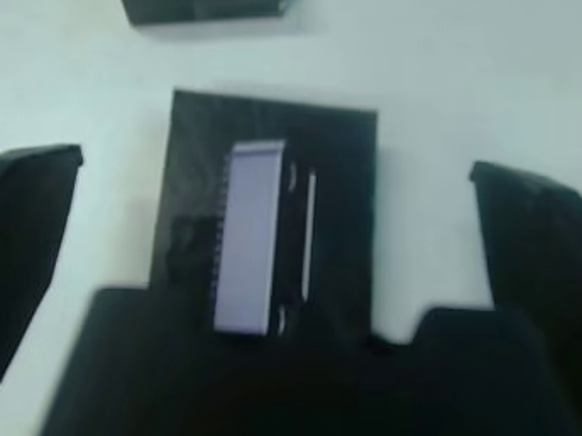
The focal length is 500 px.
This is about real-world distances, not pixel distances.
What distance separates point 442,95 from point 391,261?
0.06m

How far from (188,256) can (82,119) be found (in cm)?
6.4

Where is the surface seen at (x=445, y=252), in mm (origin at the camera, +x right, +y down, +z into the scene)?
(48, 11, 157)

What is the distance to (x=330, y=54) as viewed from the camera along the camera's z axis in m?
0.16

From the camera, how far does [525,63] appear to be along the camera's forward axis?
170 millimetres

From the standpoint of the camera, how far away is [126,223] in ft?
0.50

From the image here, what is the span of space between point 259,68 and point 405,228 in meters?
0.07

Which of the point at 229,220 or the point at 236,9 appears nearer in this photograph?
the point at 229,220

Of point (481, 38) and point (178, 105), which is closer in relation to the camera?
point (178, 105)

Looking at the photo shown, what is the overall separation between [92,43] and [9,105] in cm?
3.3

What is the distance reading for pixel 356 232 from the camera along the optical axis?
129 mm

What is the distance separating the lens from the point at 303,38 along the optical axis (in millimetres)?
164

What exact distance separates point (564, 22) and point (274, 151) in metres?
0.12

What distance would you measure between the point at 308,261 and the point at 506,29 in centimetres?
11.2

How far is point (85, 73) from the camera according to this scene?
158mm

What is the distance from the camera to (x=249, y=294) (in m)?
0.12

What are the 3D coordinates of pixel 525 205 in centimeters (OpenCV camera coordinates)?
(4.4, -0.2, 9.5)

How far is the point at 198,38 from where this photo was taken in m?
0.16

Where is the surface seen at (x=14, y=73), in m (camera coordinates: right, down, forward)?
(-0.088, -0.046, 0.156)

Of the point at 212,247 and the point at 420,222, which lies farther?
the point at 420,222

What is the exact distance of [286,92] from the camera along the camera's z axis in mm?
160
